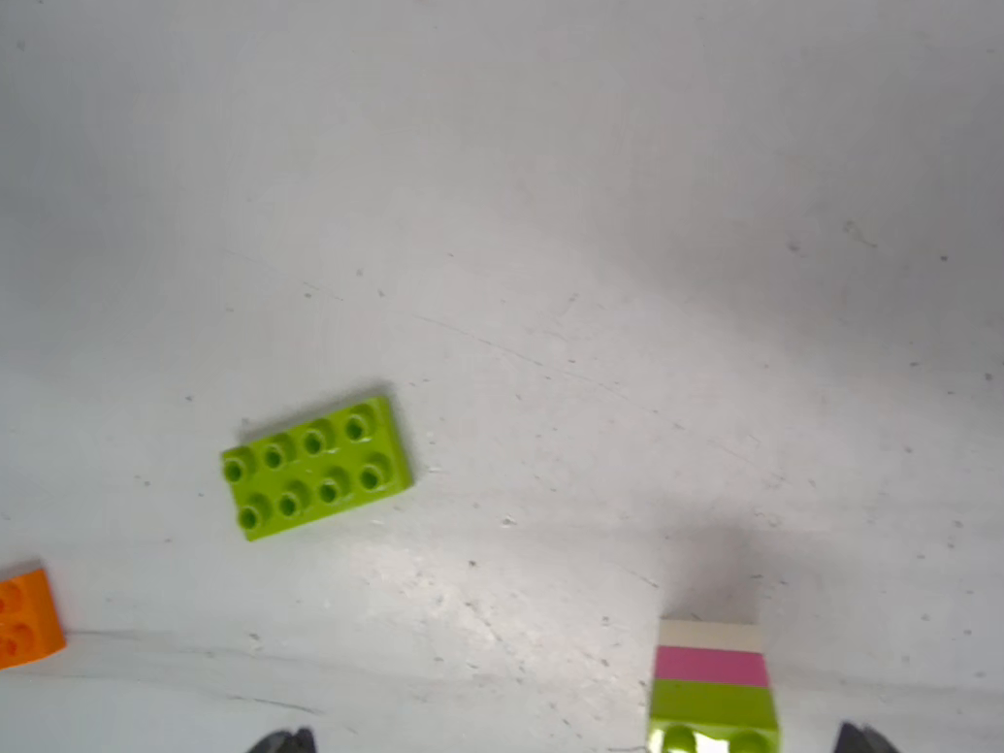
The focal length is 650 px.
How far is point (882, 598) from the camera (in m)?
0.20
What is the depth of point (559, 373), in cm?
21.4
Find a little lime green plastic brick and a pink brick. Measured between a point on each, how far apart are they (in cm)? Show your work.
Little lime green plastic brick: pixel (330, 466), depth ≈ 22.2 cm
Pink brick: pixel (692, 665), depth ≈ 18.1 cm
Gap across the image ≈ 12.5 cm
Depth gap = 22.2 − 18.1 = 4.1 cm
Distance = √(gap across the image² + depth gap²) = √(12.5² + 4.1²) = 13.2 cm
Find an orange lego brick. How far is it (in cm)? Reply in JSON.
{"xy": [7, 611], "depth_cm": 24.8}
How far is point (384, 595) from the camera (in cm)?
23.1
